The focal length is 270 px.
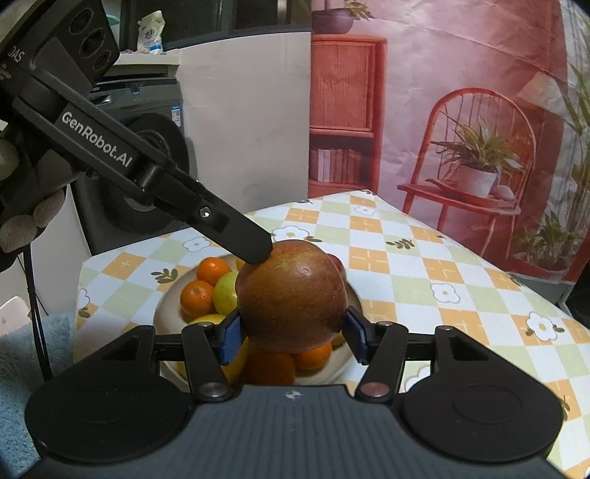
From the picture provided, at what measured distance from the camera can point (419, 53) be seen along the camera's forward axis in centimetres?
55.3

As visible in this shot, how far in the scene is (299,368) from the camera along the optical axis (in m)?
0.199

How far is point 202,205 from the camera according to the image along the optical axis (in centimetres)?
10.1

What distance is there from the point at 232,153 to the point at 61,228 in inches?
30.88

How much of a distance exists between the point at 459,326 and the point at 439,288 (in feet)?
0.219

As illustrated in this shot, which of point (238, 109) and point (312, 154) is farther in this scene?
point (238, 109)

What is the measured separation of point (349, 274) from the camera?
331 millimetres

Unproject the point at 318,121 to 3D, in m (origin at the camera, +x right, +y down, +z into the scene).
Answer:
(0.069, -0.341, 0.720)

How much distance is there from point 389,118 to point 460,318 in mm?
599

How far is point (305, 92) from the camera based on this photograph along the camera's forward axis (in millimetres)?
961

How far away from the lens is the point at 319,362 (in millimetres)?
195

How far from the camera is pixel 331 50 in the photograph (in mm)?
608

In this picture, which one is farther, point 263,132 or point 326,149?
point 263,132

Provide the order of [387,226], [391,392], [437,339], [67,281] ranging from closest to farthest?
[391,392] → [437,339] → [387,226] → [67,281]

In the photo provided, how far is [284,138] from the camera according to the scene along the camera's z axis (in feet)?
3.531

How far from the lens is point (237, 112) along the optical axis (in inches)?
41.96

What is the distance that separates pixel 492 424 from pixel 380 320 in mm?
238

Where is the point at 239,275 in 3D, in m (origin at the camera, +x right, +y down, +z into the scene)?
(-0.026, 0.016, 0.130)

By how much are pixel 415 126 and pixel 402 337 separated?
744 mm

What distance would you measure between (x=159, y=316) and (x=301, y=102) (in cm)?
99.4

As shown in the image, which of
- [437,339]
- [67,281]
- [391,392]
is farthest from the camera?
[67,281]

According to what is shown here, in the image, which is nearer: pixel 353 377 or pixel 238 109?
pixel 353 377

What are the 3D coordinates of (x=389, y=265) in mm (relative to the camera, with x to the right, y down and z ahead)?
(128, 31, 348)
